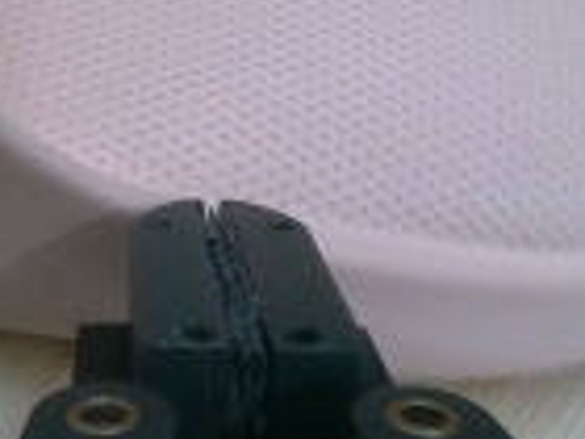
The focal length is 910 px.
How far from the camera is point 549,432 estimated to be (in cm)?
14.3

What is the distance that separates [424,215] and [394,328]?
0.056 ft

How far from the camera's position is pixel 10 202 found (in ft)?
0.31

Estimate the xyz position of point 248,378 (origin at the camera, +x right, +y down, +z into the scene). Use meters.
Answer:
(-0.004, 0.014, 0.079)

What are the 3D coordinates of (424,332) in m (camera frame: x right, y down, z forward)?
(0.016, 0.014, 0.114)

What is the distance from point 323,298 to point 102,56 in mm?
55

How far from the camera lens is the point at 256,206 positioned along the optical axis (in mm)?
103

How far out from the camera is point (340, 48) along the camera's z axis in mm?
144

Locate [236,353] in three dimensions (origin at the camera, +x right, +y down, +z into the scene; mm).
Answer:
(-5, 12, 78)

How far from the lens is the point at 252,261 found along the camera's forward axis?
0.09 meters

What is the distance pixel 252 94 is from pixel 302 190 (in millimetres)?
20

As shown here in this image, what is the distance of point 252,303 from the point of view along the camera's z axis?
0.282 feet

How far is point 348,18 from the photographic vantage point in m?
0.15

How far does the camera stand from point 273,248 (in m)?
0.09

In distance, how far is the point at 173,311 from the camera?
0.08 metres
